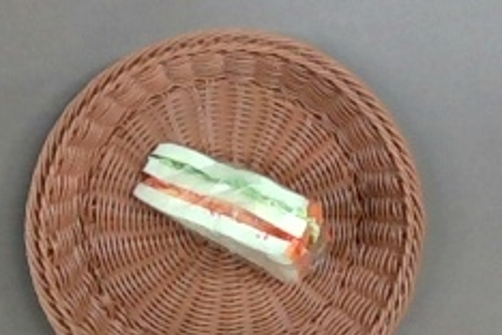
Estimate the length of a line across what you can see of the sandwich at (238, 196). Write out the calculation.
Actual size: about 5.5 cm
Endpoints: (214, 240), (253, 171)
Size in pixels = sqrt((253 - 214)^2 + (240 - 171)^2) = 79 px
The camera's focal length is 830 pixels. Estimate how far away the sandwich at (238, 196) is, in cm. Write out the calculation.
Distance = focal length * actual size / size in pixels = 830 * 5.5 / 79 = 57.8 cm
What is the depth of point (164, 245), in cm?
65.3
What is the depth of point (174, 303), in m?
0.655
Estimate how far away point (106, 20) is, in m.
0.651
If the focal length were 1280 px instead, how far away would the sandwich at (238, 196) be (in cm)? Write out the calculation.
Distance = focal length * actual size / size in pixels = 1280 * 5.5 / 79 = 89.1 cm
